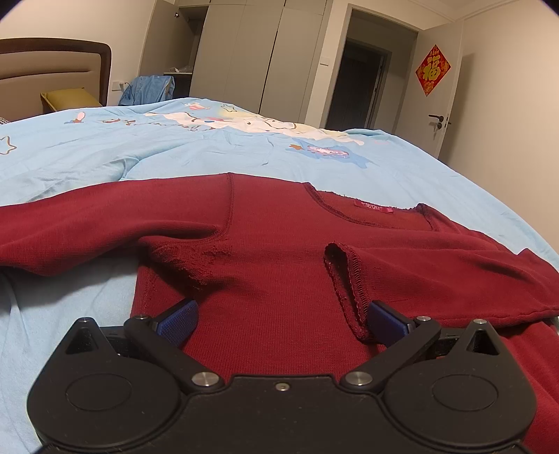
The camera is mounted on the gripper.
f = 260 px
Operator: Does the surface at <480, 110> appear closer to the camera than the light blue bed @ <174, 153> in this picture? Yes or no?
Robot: No
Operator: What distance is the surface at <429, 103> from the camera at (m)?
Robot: 1.922
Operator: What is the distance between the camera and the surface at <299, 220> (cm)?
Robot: 25.4
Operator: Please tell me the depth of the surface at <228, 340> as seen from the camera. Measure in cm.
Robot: 12.3
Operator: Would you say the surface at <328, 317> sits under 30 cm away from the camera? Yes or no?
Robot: Yes
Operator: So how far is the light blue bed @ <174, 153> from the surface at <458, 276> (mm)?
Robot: 438
